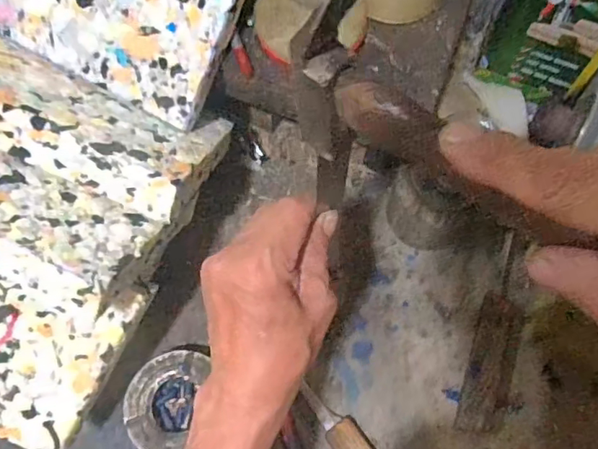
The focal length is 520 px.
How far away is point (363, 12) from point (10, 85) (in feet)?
1.031

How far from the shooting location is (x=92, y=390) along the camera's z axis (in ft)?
1.557

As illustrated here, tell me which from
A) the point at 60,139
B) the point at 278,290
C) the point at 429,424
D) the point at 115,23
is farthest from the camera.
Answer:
the point at 429,424

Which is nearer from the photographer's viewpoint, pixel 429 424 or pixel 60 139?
pixel 60 139

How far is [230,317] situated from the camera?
0.283 meters

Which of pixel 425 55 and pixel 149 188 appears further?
pixel 425 55

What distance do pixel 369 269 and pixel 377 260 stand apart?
0.015 metres

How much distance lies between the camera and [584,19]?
0.562 m

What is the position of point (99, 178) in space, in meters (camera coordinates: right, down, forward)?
(-0.161, -0.036, 0.446)

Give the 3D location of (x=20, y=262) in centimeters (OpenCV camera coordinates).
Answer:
(-19.6, 2.8, 39.3)

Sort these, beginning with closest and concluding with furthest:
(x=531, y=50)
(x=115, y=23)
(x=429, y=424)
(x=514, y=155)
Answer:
(x=514, y=155), (x=115, y=23), (x=429, y=424), (x=531, y=50)

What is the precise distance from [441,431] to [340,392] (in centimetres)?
12.2

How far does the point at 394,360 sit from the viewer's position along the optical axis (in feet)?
1.936

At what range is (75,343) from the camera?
1.540 ft

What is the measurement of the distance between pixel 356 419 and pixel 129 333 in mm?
261

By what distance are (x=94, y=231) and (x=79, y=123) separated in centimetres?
9.2

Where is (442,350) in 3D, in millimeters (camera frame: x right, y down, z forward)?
(170, 149, 588)

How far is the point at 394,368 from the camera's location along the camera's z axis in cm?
58.7

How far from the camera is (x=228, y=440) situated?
0.278m

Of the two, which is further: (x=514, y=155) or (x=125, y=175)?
(x=125, y=175)

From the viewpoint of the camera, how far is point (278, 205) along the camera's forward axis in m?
0.293

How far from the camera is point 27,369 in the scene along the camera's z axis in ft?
1.554

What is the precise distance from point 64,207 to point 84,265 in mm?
64
